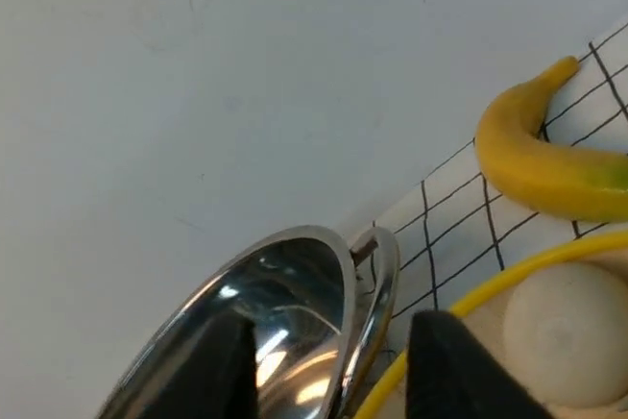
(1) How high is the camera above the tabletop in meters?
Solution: 0.251m
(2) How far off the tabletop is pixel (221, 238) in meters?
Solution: 0.065m
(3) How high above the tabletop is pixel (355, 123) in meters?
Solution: 0.062m
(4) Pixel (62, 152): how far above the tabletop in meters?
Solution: 0.194m
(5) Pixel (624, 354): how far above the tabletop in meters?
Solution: 0.044m
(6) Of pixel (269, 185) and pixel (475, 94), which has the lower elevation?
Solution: pixel (475, 94)
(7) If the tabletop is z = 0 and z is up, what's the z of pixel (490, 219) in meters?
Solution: 0.000m
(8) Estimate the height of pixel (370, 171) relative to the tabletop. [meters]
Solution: 0.027m
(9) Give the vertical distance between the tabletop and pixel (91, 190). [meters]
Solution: 0.160m
